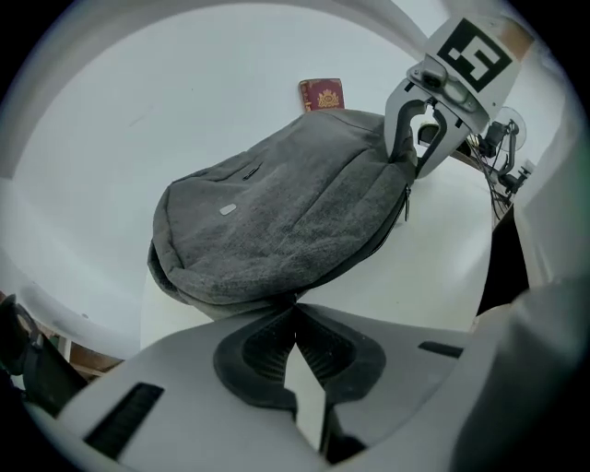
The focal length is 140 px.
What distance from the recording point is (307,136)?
0.695 feet

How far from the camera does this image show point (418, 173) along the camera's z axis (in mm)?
144

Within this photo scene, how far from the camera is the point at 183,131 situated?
276 millimetres

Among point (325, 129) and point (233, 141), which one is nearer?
point (325, 129)

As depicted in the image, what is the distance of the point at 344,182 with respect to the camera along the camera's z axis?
147mm

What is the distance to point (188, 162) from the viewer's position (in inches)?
13.11

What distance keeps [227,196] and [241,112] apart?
1.142 feet

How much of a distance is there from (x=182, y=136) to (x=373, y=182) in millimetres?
488

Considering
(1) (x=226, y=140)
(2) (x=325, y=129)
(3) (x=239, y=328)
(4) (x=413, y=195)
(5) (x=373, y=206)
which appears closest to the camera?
(3) (x=239, y=328)

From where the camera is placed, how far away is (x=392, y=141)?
14.0 cm

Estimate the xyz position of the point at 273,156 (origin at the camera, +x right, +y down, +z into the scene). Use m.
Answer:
(-0.038, -0.145, 0.231)

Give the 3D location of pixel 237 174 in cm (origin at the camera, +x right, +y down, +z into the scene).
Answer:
(-10.8, -11.7, 24.1)

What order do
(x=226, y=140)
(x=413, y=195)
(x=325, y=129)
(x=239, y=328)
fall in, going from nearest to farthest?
(x=239, y=328) < (x=413, y=195) < (x=325, y=129) < (x=226, y=140)

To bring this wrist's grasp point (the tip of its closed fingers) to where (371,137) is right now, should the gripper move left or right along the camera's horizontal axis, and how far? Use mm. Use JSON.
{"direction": "right", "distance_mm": 115}

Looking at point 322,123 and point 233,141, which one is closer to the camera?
point 322,123

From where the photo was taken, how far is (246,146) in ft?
1.314

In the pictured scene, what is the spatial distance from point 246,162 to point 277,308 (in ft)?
0.873

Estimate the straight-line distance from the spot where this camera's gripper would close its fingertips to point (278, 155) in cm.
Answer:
23.1

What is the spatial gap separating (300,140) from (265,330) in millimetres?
265

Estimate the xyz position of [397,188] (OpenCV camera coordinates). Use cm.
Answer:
(12.0, -5.5, 13.6)

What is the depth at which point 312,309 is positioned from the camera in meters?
0.094

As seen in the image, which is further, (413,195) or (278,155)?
(278,155)

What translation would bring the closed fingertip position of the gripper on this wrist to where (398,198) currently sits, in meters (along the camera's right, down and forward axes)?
(0.110, -0.096, 0.024)

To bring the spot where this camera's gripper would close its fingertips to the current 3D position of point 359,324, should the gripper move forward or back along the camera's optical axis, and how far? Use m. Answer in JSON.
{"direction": "back", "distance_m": 0.044}

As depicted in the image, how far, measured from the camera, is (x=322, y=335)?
0.072 metres

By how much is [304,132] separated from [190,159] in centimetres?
35.2

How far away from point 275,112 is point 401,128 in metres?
0.431
